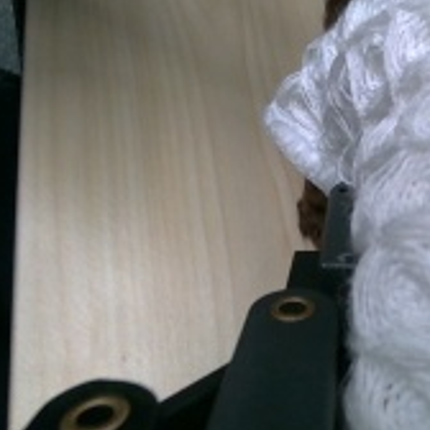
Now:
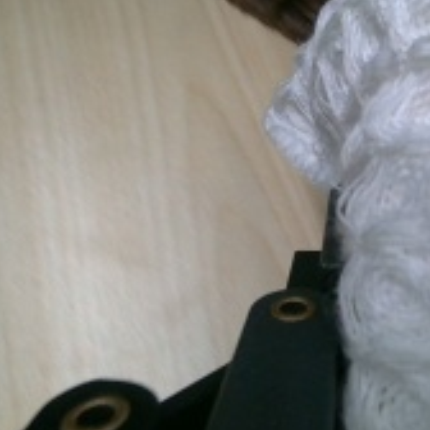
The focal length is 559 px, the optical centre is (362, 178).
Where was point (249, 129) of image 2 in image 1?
hidden
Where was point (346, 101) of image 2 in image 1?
moved
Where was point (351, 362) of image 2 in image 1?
moved
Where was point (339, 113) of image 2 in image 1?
moved
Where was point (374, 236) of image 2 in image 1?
moved
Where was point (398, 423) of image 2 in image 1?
moved
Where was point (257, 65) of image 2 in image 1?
hidden
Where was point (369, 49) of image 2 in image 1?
moved
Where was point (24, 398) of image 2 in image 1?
out of view
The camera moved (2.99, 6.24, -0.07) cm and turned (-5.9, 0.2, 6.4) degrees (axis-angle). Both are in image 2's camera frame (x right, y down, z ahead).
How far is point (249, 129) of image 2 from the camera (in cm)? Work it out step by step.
In image 1: hidden, so can't triangulate
Depth by eye: about 16.2 cm
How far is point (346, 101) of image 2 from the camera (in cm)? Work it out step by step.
In image 1: it moved, so can't triangulate
Depth by eye: about 8.2 cm
